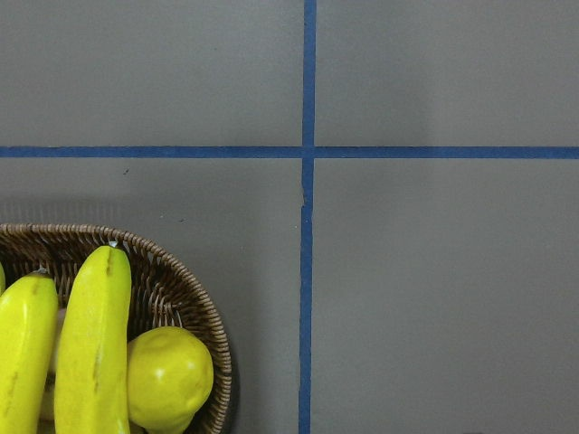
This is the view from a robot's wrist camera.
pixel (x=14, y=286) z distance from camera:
11.1 inches
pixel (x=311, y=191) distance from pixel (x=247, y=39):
5.6 inches
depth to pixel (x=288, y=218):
14.2 inches
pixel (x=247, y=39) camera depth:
14.1 inches
